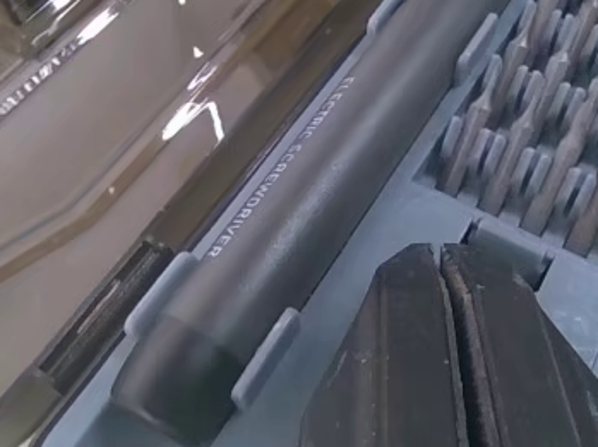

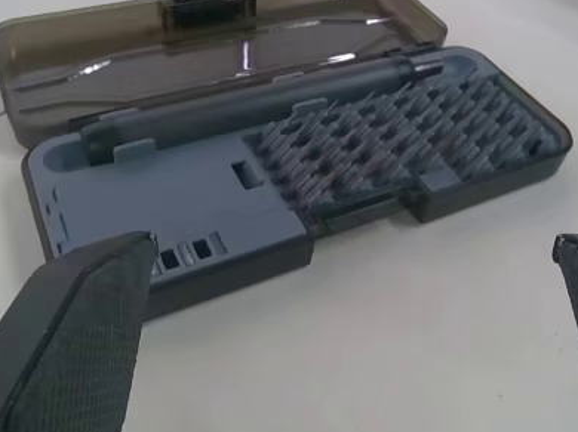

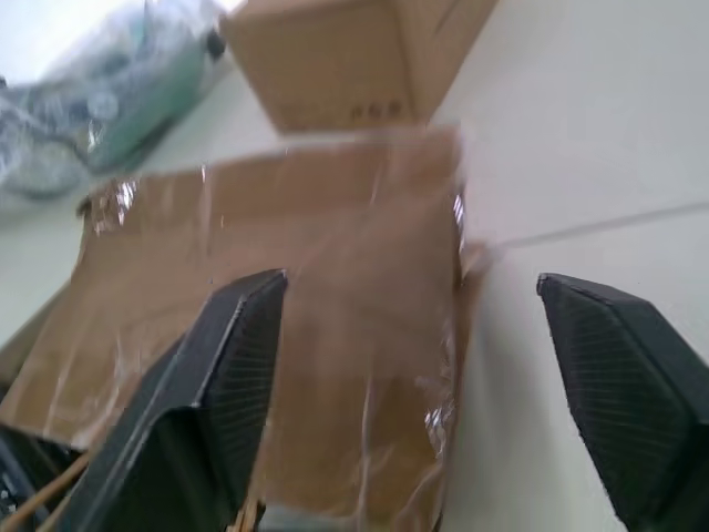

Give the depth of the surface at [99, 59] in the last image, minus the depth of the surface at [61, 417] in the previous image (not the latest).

0.325 m

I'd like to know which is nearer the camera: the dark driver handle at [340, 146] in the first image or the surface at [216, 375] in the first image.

the surface at [216, 375] in the first image

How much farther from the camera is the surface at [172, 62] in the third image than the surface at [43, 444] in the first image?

0.301 m

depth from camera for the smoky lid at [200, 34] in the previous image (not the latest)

0.296 m

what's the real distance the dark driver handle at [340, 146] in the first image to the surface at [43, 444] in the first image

0.068 m

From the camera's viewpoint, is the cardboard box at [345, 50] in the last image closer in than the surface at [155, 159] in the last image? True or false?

true

